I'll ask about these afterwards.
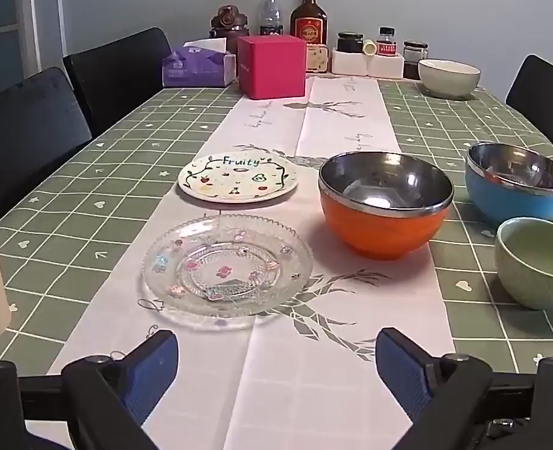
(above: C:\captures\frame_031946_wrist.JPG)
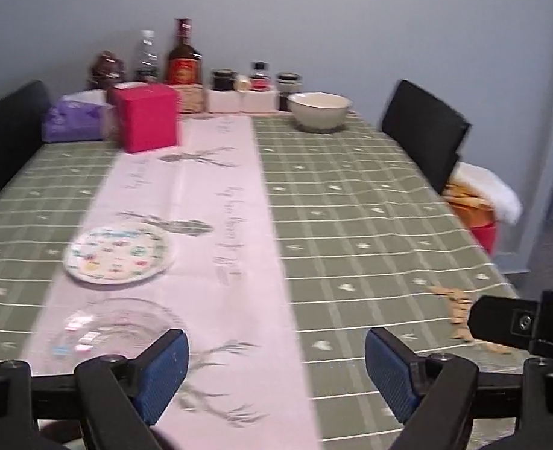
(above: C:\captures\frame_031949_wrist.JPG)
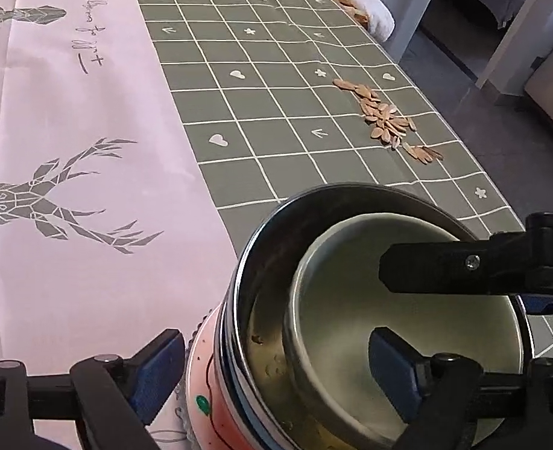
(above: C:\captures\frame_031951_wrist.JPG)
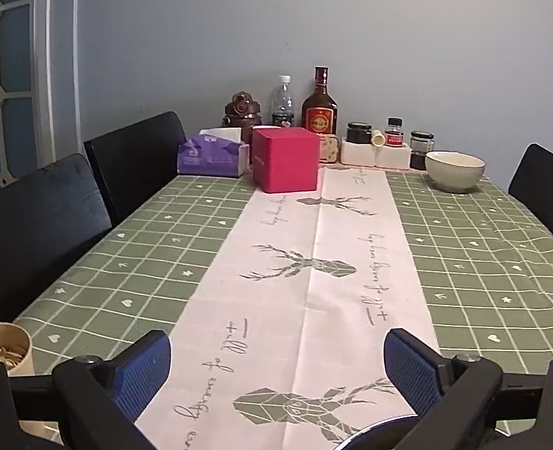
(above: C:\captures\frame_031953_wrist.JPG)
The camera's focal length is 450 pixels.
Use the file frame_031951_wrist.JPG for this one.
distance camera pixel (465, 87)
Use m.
Approximately 2.363m
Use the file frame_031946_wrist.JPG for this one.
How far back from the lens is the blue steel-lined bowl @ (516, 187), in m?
Approximately 0.406m
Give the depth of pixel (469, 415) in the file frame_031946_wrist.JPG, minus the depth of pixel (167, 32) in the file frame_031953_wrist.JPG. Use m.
-1.129m
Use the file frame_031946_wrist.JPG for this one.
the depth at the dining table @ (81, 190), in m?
Approximately 0.538m
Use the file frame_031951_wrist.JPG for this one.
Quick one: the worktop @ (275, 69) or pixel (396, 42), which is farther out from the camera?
Pixel (396, 42)
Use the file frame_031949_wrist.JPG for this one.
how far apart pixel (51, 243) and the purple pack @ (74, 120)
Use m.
Approximately 0.449m
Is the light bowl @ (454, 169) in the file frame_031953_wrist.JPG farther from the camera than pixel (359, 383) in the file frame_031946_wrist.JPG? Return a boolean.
True
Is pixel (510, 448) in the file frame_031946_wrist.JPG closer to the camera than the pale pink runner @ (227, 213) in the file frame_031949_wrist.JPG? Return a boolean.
True
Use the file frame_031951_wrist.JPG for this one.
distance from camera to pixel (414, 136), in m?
Approximately 0.457m
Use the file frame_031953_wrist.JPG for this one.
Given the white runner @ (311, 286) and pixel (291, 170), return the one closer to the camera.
The white runner @ (311, 286)
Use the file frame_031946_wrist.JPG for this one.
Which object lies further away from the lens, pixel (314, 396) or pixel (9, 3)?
Pixel (9, 3)
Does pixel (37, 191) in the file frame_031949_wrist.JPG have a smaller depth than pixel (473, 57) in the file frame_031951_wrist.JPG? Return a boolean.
True
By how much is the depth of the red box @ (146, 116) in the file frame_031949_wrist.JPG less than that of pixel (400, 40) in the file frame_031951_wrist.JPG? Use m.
0.739m
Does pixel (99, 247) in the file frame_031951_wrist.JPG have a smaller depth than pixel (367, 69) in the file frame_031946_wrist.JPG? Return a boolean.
True
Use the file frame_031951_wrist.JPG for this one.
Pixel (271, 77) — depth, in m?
Approximately 0.446m
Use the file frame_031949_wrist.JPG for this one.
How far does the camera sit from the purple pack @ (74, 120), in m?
Approximately 0.931m
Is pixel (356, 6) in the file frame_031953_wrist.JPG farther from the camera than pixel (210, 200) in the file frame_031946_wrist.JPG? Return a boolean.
True
